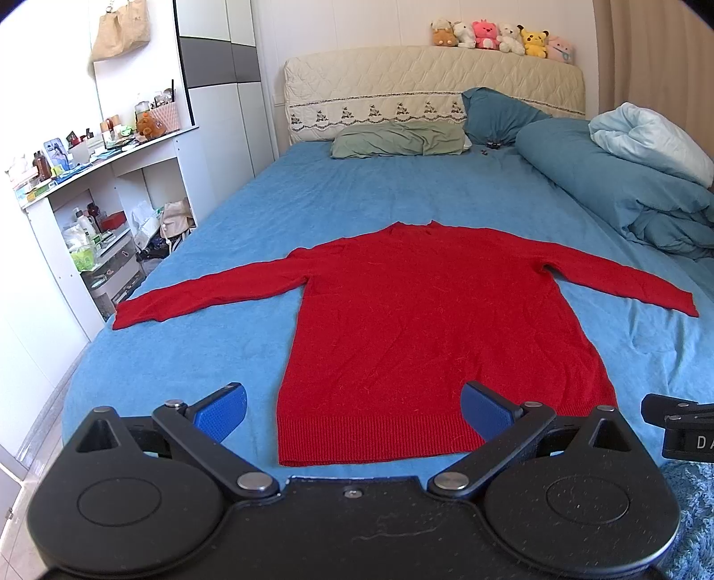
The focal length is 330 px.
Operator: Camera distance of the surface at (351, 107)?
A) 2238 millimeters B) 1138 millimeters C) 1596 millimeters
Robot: C
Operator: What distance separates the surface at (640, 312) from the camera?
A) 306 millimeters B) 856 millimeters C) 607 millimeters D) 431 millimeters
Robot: D
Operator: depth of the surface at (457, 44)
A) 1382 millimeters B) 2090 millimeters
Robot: A
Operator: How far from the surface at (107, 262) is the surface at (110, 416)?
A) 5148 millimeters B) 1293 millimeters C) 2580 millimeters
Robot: B
